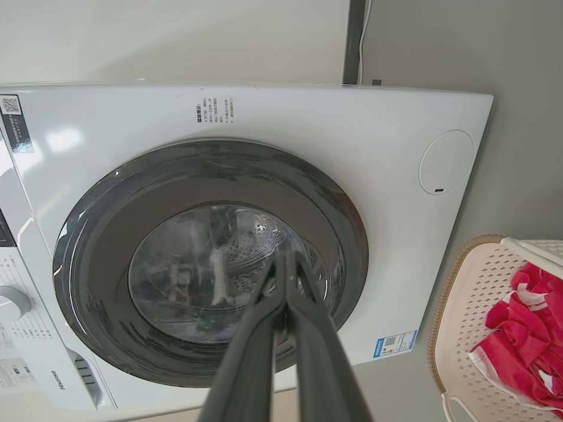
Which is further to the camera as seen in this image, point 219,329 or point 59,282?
point 219,329

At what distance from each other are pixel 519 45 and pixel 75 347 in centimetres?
82.1

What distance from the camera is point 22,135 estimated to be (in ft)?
1.072

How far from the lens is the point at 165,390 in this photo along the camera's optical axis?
54.8 centimetres

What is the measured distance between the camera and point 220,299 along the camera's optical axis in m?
0.518

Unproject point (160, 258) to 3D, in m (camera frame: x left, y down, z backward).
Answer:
(0.187, 0.073, -0.440)

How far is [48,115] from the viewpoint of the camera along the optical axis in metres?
0.328

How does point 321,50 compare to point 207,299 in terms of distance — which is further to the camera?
point 321,50

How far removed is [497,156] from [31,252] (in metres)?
0.695

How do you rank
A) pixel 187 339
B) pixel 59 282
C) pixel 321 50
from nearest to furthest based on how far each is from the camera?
pixel 59 282, pixel 187 339, pixel 321 50

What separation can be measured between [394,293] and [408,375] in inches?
12.40

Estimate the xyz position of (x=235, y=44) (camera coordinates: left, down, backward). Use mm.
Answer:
(102, -365, -657)

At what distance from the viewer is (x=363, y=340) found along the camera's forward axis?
614 mm

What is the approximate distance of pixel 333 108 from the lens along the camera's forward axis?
1.326 feet

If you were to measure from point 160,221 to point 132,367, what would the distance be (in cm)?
27.5

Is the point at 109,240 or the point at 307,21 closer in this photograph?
the point at 109,240

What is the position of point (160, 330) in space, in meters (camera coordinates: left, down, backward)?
(0.207, 0.204, -0.475)

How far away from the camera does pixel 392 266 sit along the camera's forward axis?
0.541m

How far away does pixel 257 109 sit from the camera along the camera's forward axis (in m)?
0.386

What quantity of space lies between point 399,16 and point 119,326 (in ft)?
2.751

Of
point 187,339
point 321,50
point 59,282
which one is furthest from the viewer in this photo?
point 321,50

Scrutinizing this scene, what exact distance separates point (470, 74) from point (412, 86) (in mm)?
165

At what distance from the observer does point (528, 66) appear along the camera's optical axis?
0.393 metres
